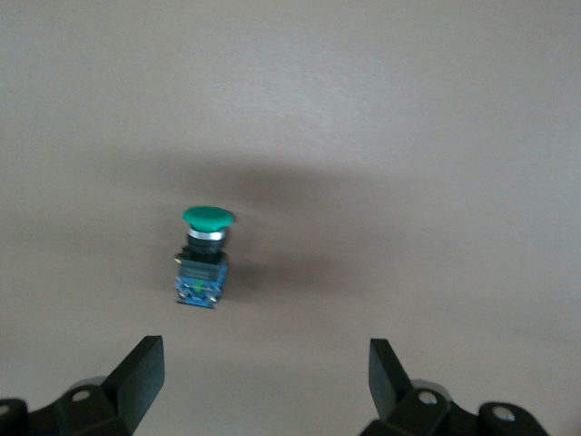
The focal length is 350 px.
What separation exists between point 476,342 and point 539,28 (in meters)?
0.271

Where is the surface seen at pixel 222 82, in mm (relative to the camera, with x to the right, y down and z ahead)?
(-55, -107, 274)

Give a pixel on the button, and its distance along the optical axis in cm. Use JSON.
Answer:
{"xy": [203, 259], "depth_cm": 28.3}

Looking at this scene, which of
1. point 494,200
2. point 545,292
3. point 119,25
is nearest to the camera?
point 119,25

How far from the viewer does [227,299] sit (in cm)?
31.7

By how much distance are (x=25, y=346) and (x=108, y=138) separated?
0.705 ft

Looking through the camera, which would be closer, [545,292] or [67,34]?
[67,34]

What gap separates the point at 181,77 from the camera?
27.2 cm

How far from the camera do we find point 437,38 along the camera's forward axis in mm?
267

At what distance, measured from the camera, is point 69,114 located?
278mm

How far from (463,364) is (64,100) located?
0.422m

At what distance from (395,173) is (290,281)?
5.12 inches

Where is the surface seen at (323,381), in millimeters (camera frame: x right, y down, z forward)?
(30, 157, 338)

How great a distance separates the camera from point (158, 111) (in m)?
0.278

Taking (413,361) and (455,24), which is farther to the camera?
(413,361)

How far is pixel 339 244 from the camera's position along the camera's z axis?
1.004 ft

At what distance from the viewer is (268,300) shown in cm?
31.8

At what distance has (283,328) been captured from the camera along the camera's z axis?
0.325 m
